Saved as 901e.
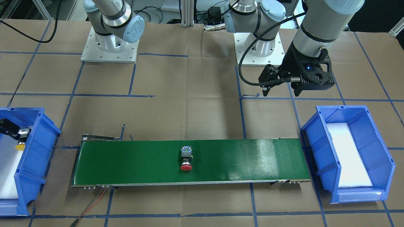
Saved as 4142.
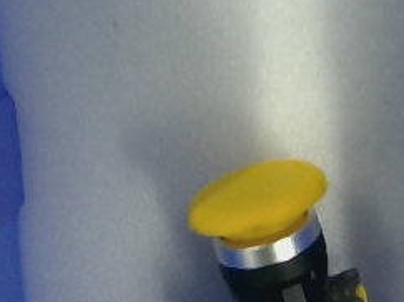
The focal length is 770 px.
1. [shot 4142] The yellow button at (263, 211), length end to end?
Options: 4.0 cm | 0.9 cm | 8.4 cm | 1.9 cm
4.0 cm
